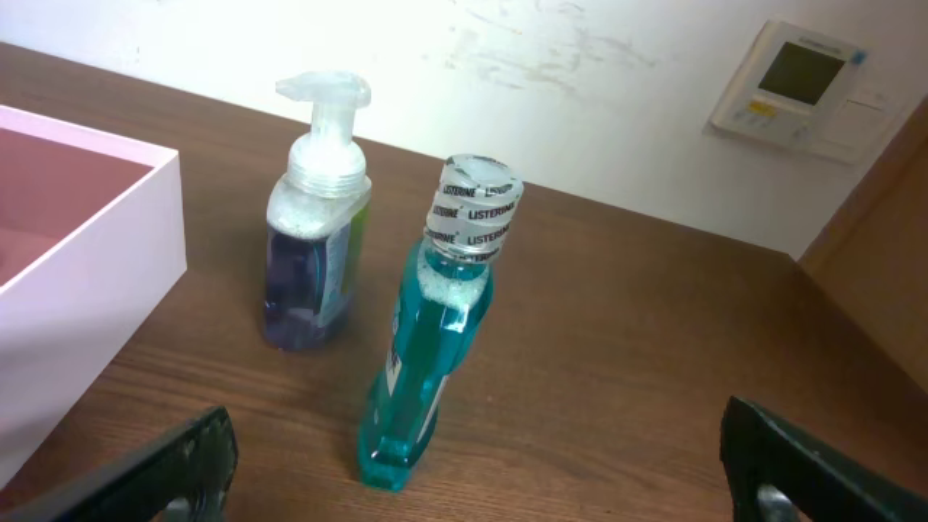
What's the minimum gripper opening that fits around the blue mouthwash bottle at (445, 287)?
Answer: 35mm.
